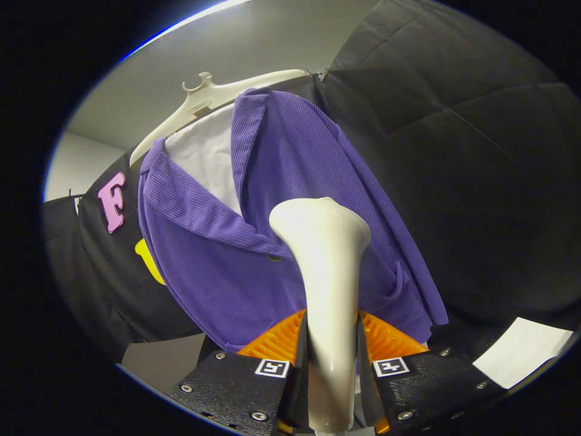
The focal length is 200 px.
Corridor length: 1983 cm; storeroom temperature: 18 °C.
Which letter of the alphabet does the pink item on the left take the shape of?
The letter F

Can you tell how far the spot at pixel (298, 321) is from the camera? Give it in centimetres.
11.8

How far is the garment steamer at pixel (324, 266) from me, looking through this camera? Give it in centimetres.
12.0

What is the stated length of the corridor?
The stated length of the corridor is 1983 cm.

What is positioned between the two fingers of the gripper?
A white handheld device

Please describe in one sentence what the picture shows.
A gripper with orange-edged fingers holds a white handheld device in front of a purple corduroy jacket that hangs on a pale hanger against black fabric.

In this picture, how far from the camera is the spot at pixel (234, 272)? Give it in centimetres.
23.3

